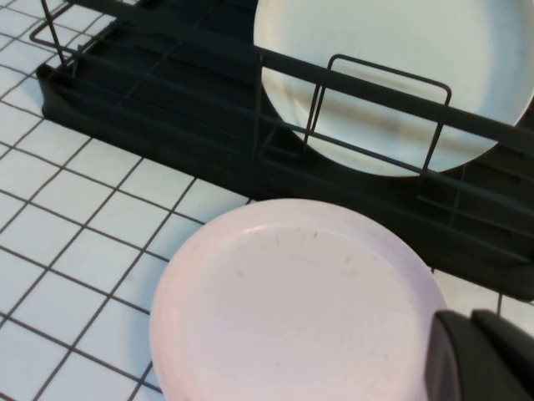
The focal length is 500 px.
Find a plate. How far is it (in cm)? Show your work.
Position in the image: (292, 310)
Edge pixels: (154, 300), (443, 300)
Apparent size = 443 − 154 = 289 px
Actual size ≈ 20.1 cm
Depth = focal length × actual size / apparent size = 500 × 20.1 / 289 = 34.8 cm
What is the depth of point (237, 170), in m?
0.407
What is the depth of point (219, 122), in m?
0.451
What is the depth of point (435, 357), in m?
0.107
